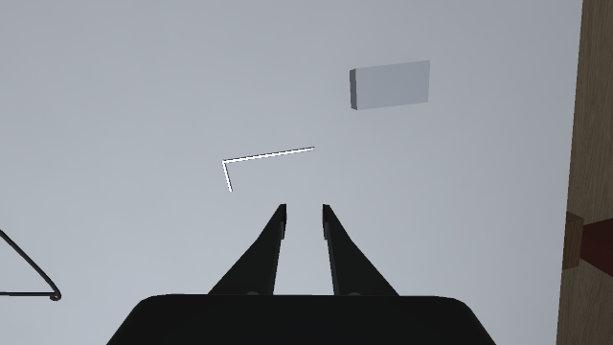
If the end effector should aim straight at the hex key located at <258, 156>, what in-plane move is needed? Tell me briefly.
Move the gripper 4.0 cm to the left and 2.2 cm up.

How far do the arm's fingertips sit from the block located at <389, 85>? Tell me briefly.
Something like 11.0 cm.

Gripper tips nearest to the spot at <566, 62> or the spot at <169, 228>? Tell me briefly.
Pretty sure it's the spot at <169, 228>.

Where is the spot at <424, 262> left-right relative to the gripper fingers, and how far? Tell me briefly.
Probably 12.6 cm to the right.

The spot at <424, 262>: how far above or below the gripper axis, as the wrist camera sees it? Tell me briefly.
Nudge it 9.6 cm down.

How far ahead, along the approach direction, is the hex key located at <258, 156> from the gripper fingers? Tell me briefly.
5.5 cm ahead.

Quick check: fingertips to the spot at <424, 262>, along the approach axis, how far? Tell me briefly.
6.0 cm forward.

